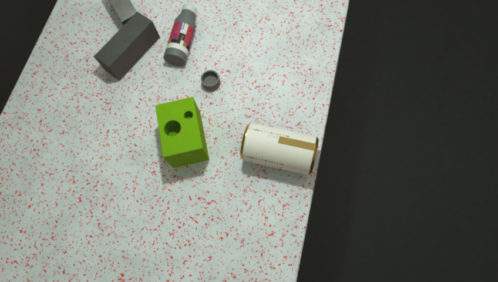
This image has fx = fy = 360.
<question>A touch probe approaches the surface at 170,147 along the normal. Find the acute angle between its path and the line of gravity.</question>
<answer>roughly 0 degrees</answer>
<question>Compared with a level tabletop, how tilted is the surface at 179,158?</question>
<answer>roughly 90 degrees</answer>
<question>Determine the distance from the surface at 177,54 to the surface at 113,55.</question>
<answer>roughly 12 centimeters</answer>
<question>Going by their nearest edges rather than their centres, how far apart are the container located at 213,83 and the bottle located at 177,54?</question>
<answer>roughly 4 centimeters</answer>
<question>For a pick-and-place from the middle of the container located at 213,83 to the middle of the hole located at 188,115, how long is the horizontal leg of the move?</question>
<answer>roughly 10 centimeters</answer>
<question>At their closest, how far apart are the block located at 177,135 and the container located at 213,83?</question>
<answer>roughly 5 centimeters</answer>
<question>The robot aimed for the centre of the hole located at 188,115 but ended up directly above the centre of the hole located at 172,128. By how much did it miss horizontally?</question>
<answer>roughly 3 centimeters</answer>
